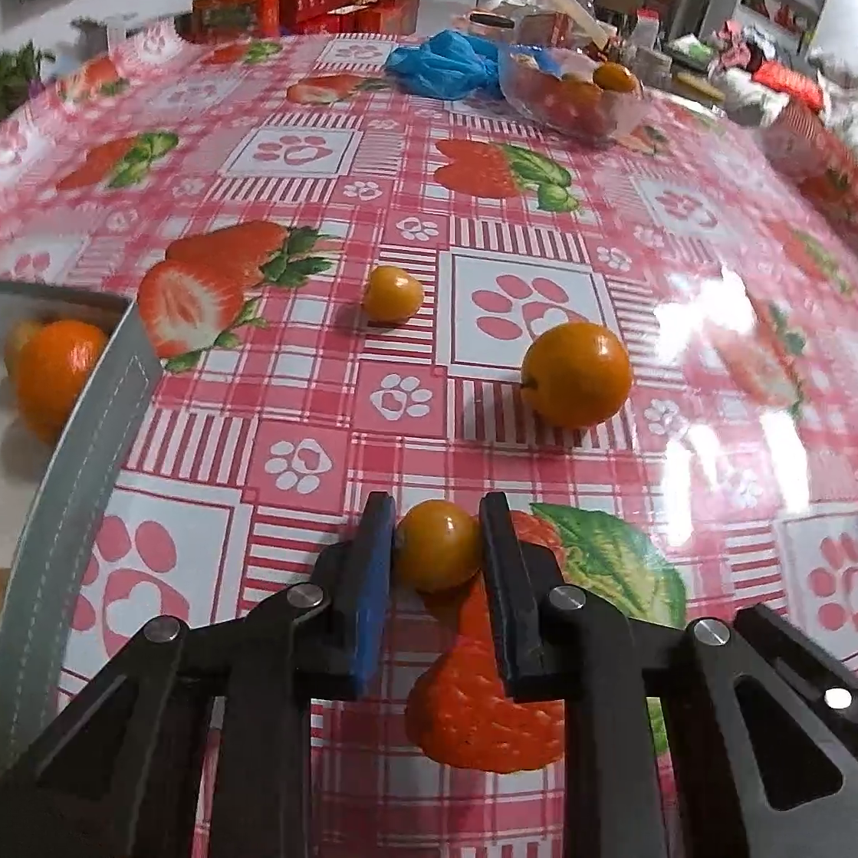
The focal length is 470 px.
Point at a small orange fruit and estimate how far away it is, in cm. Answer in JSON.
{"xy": [576, 371], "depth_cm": 13.5}
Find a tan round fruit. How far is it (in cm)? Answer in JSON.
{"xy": [439, 544], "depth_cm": 10.8}
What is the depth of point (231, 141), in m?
0.252
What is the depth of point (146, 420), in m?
0.136
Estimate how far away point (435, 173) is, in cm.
24.5
